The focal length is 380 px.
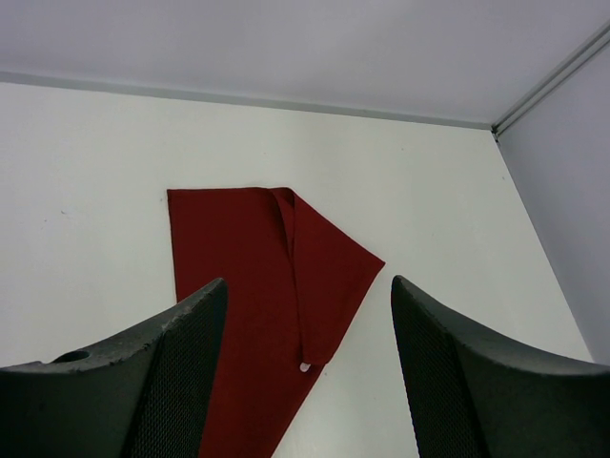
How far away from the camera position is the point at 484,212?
0.801m

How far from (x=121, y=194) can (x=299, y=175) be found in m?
0.294

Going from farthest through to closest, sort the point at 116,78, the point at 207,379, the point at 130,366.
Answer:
the point at 116,78
the point at 207,379
the point at 130,366

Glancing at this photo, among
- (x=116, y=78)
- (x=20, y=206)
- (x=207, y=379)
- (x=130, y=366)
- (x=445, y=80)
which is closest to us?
(x=130, y=366)

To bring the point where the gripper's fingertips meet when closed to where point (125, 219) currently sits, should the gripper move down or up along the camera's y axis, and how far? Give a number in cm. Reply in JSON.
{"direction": "up", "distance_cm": 3.5}

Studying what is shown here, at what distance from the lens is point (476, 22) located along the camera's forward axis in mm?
657

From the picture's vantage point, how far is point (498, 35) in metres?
0.696

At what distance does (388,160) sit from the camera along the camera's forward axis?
2.520ft

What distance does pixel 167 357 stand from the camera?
0.088 meters

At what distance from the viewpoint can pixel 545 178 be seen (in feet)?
2.858

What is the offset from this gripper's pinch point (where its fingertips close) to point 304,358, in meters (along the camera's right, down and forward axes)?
(-0.007, 0.164, 0.386)

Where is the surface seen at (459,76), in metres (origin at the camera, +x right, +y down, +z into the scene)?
(0.314, -0.324, 0.779)

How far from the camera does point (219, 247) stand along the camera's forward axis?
570 millimetres

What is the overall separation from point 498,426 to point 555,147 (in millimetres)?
972

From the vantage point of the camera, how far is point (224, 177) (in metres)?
0.626

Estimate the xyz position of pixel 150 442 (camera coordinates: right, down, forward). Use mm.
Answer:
(-34, 45, 79)

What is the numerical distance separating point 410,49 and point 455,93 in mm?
202

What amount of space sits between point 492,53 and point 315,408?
0.731 meters

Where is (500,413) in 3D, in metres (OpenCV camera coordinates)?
(0.032, 0.031, 0.063)

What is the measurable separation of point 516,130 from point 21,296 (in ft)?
3.461

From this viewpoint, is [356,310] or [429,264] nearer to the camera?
[356,310]

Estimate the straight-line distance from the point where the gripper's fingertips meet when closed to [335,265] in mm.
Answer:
473

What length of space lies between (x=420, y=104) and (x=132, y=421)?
34.47 inches

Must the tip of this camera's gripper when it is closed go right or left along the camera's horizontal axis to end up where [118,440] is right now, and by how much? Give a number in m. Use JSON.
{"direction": "left", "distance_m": 0.034}

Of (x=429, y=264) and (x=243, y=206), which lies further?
(x=429, y=264)

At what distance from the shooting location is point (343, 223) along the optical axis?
2.183 ft
